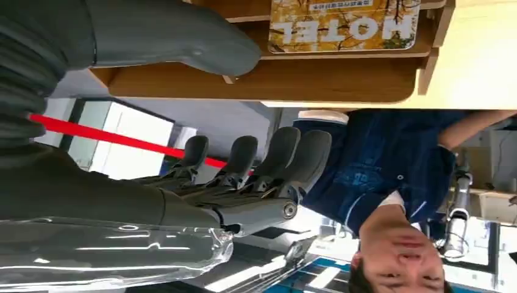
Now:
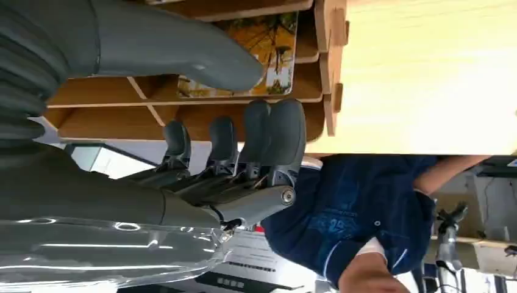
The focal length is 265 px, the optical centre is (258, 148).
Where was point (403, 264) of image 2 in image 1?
[420, 214]
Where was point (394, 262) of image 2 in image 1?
[412, 212]
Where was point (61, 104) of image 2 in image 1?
hidden
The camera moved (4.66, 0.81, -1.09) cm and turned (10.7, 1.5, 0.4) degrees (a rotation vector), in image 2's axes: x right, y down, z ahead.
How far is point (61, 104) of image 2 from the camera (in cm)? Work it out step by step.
Match in image 1: hidden, so can't triangulate
Depth ≈ 19.6 cm
